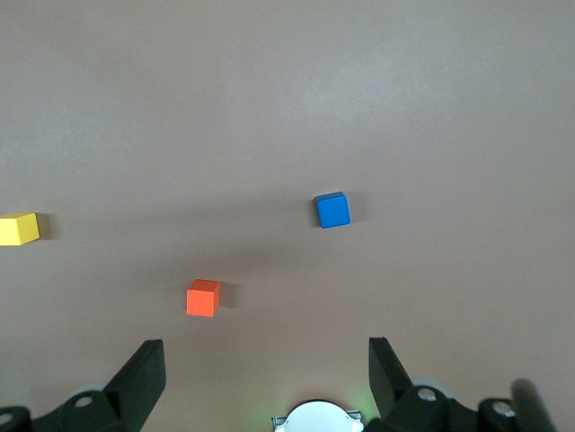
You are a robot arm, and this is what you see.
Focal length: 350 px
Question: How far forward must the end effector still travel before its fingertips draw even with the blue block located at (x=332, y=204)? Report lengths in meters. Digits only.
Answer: 0.423

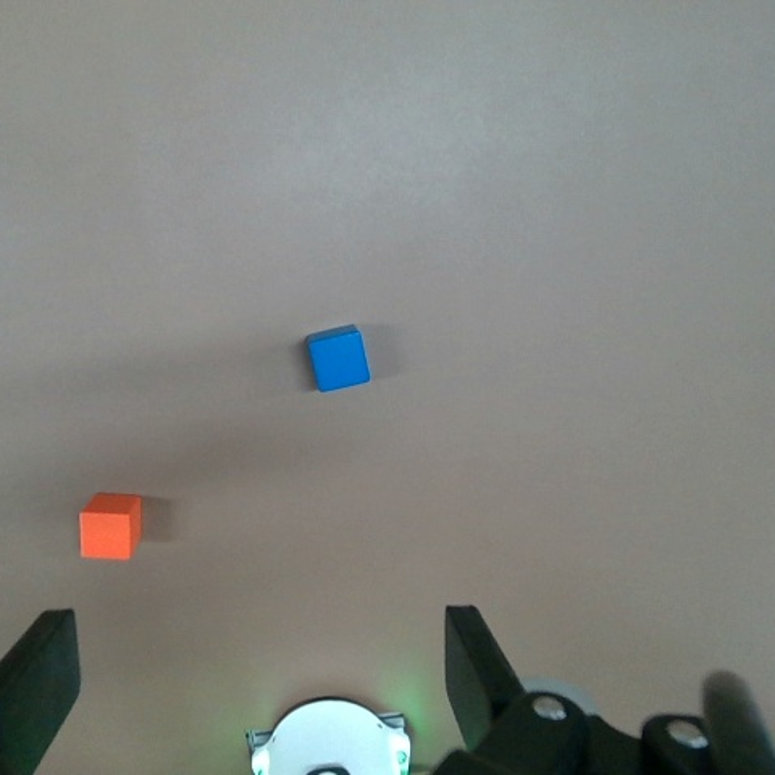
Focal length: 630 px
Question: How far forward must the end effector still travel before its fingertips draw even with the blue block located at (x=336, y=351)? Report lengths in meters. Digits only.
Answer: 0.423

